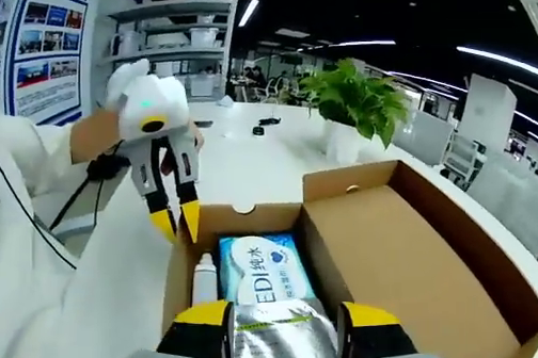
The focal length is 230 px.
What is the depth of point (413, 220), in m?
0.247
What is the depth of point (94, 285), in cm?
22.5
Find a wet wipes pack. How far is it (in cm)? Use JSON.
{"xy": [262, 267], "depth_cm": 23.1}
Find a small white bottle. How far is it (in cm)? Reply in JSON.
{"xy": [204, 289], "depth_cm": 23.0}
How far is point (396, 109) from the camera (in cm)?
57.2
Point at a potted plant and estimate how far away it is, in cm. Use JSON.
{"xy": [361, 108], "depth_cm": 59.6}
